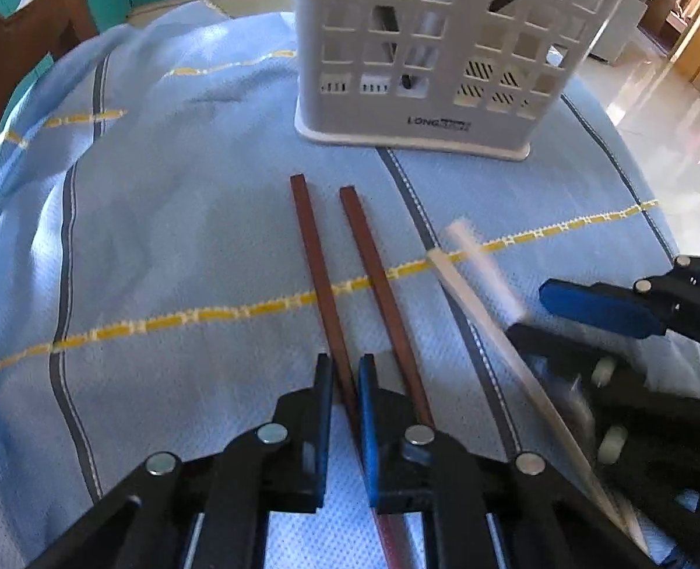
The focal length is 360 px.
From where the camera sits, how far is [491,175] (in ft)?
0.578

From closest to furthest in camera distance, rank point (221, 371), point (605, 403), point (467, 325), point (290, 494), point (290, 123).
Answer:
1. point (290, 494)
2. point (605, 403)
3. point (221, 371)
4. point (467, 325)
5. point (290, 123)

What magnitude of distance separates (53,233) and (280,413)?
146 millimetres

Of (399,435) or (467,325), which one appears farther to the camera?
(467,325)

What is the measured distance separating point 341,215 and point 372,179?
2.7cm

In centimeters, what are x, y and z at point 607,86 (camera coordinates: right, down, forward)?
(120.9, -91.5, 116.0)

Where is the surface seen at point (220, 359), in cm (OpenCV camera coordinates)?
(-4.7, 2.7, 12.3)

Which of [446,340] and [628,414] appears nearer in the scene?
[628,414]

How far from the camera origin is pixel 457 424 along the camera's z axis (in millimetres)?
125

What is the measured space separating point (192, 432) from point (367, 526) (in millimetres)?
71

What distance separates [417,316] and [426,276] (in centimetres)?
1.9

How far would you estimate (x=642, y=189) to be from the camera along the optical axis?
0.616ft

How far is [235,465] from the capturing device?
0.212 feet

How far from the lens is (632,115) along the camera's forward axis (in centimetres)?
110.6

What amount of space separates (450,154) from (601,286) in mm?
104

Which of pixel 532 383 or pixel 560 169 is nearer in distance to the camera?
pixel 532 383

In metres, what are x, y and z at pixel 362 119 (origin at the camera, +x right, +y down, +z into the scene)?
(0.007, -0.081, 0.163)

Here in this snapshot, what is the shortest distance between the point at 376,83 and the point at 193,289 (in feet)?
0.386

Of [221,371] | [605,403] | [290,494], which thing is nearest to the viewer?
[290,494]

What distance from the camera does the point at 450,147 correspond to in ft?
0.579

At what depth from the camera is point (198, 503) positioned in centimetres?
6.1

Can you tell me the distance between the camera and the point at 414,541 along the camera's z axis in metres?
0.105

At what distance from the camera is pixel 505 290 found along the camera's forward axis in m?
0.149
